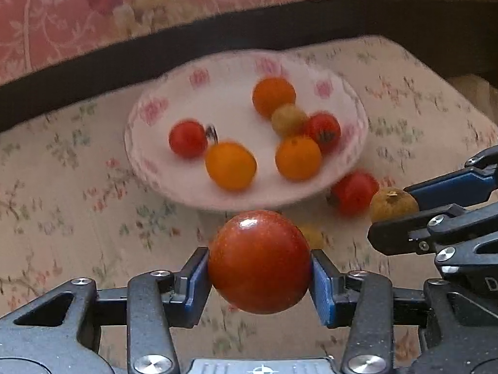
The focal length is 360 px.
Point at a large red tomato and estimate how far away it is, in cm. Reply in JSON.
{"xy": [259, 267], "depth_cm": 12.6}
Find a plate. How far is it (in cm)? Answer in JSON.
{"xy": [341, 98], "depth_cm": 28.9}
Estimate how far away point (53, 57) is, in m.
0.30
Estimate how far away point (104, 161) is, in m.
0.28
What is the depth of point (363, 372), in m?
0.06
